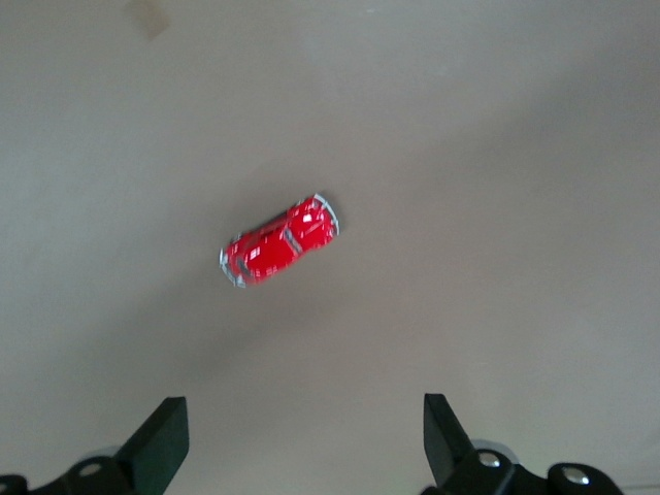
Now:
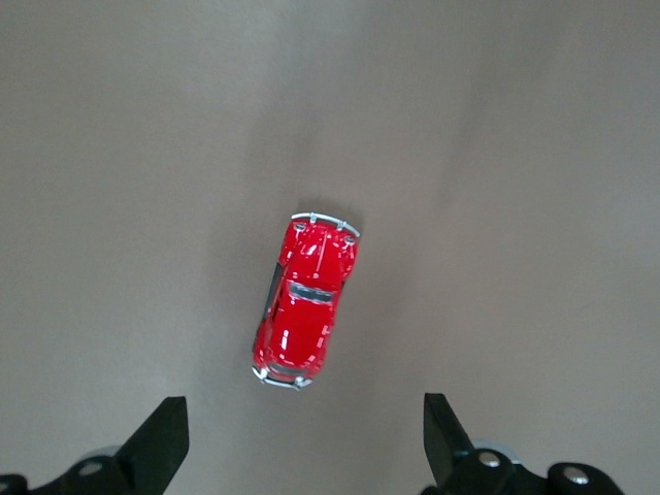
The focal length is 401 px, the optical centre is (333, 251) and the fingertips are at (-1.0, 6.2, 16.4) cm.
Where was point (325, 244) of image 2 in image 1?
[319, 222]
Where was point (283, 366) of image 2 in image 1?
[244, 264]
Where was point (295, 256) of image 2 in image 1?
[299, 216]
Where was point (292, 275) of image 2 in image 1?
[289, 225]
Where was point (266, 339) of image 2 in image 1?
[246, 244]
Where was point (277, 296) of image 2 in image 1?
[273, 228]
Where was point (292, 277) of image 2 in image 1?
[288, 225]
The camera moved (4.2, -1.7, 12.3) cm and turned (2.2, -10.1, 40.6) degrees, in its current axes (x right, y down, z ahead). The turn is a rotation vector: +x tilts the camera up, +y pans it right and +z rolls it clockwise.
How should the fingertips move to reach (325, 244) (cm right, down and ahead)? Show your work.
Same point in image 1: (319, 222)
Lens distortion: small
With the camera's turn undone = (319, 222) rotated by (-2.2, 10.1, -40.6) degrees = (374, 228)
Parallax in x = 374 − 325 = 49 px
Pixels from centre = 374 − 333 = 41 px
Depth = (focal length × move right − pixels from centre × move ahead) ÷ parallax = (401 × 4.2 − 41 × 12.3) ÷ 49 = (1684.2 − 504.3) ÷ 49 = 1179.9 ÷ 49 = 24.1 cm
Right of the camera = (x − centre x) × depth ÷ focal length = (325 − 333) × 24.1 ÷ 401 = -0.5 cm
Down from the camera = (y − centre y) × depth ÷ focal length = (244 − 251) × 24.1 ÷ 401 = -0.4 cm
Offset = (right, down, depth) − fingertips = (-0.5, -0.4, 24.1) − (-1.0, 6.2, 16.4) = (0.5, -6.6, 7.7) cm
Would closing now pinch that exact spot? no
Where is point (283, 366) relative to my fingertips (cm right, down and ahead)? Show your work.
Same point in image 1: (244, 264)
Lens distortion: small
With the camera's turn undone = (244, 264) rotated by (-2.2, 10.1, -40.6) degrees = (345, 308)
Parallax in x = 345 − 283 = 62 px
Pixels from centre = 345 − 333 = 12 px
Depth = (focal length × move right − pixels from centre × move ahead) ÷ parallax = (401 × 4.2 − 12 × 12.3) ÷ 62 = (1684.2 − 147.6) ÷ 62 = 1536.6 ÷ 62 = 24.8 cm
Right of the camera = (x − centre x) × depth ÷ focal length = (283 − 333) × 24.8 ÷ 401 = -3.1 cm
Down from the camera = (y − centre y) × depth ÷ focal length = (366 − 251) × 24.8 ÷ 401 = 7.1 cm
Offset = (right, down, depth) − fingertips = (-3.1, 7.1, 24.8) − (-1.0, 6.2, 16.4) = (-2.1, 0.9, 8.4) cm
Would closing now pinch that exact spot? no
